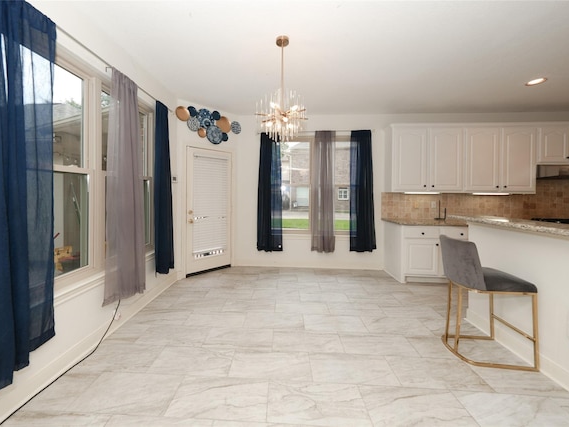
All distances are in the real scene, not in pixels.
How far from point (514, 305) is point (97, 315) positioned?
3.51 meters

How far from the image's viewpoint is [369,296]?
12.0ft

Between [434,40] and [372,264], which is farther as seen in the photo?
[372,264]

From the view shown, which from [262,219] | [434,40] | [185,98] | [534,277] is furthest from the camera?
[262,219]

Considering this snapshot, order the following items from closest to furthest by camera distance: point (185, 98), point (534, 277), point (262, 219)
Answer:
point (534, 277)
point (185, 98)
point (262, 219)

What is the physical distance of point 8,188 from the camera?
4.69 feet

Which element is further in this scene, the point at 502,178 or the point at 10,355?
the point at 502,178

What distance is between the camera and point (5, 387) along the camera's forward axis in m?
1.46

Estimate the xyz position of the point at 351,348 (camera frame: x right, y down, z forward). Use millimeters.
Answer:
(560, 1137, 2368)

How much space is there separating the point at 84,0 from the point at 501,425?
386 cm

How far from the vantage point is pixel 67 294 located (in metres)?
2.00

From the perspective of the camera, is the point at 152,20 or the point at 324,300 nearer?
the point at 152,20

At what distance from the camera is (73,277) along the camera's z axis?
2.14m

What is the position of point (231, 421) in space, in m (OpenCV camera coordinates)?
(-0.30, 1.17, 1.55)

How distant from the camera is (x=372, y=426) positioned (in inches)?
61.1

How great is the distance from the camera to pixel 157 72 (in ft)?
10.5

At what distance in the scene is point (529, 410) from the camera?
1.72 metres

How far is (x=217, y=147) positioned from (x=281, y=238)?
1.91 meters

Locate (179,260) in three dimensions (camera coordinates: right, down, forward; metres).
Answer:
(-1.61, 0.72, 4.19)

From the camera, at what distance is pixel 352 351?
7.62ft

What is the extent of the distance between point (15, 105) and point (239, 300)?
2699mm

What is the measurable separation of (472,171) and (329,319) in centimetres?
335

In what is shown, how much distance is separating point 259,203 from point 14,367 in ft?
12.0
